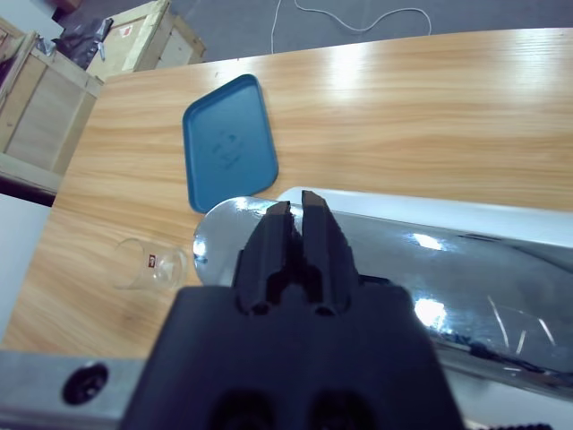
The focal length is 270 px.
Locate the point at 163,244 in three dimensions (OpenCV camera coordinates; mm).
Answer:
(-219, 29, 448)

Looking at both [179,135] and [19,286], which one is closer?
[179,135]

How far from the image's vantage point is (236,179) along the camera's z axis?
1.376ft

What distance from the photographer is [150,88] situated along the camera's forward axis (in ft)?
1.85

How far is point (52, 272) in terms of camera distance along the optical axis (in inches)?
21.43

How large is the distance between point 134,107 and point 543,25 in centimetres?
152.7

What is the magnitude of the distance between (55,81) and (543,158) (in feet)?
5.41

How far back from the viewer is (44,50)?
3.652ft

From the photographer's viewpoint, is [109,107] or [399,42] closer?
[399,42]

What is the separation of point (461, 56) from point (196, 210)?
42.6cm

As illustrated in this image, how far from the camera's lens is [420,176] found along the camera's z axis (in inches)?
12.60

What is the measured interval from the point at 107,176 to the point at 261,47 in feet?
4.60

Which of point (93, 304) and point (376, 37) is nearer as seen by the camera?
point (93, 304)

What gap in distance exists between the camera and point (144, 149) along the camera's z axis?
0.52 meters

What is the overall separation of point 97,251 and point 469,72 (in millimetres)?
666

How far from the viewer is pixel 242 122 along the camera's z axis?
1.457 ft

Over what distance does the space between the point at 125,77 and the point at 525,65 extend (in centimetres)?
75.0

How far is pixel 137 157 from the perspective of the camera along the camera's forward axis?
52.7 centimetres

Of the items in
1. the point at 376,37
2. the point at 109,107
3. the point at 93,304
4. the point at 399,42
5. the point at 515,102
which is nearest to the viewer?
the point at 515,102

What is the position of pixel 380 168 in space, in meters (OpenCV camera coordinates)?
(0.112, -0.074, 0.340)

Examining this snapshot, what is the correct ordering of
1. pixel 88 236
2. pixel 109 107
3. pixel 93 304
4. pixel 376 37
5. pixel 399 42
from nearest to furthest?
pixel 399 42 < pixel 93 304 < pixel 88 236 < pixel 109 107 < pixel 376 37

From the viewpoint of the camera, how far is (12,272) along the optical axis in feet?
2.04

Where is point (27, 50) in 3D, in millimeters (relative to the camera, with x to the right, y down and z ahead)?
(-1087, -720, 1018)
